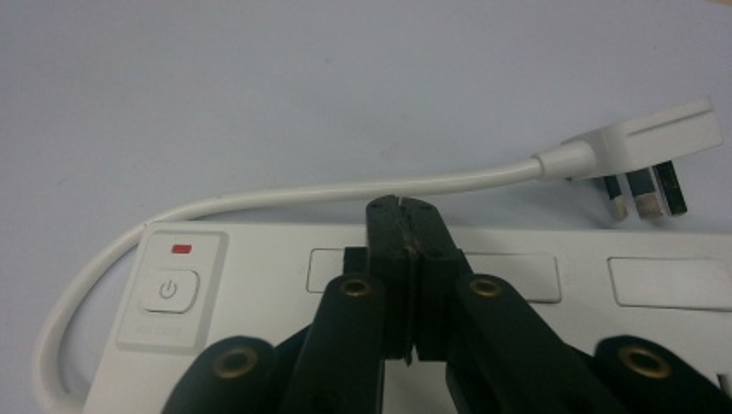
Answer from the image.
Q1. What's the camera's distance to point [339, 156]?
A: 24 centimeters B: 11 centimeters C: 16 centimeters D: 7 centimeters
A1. C

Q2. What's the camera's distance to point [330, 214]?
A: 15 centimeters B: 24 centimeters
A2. A

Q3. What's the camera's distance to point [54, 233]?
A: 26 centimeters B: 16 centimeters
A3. B

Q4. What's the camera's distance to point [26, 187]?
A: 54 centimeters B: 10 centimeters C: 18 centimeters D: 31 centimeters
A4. C

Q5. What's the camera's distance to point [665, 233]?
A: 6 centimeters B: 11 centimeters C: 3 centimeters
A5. B

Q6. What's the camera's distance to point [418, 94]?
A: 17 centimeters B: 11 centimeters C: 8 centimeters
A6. A

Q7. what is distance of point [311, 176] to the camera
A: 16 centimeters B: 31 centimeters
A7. A

